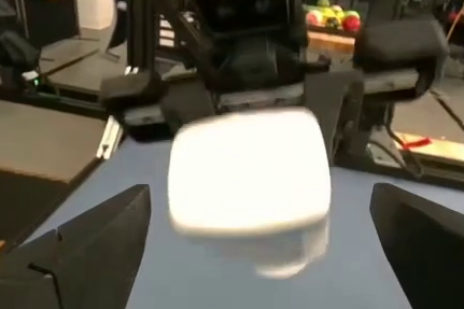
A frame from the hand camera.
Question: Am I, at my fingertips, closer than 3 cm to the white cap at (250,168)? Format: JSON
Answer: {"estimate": true}

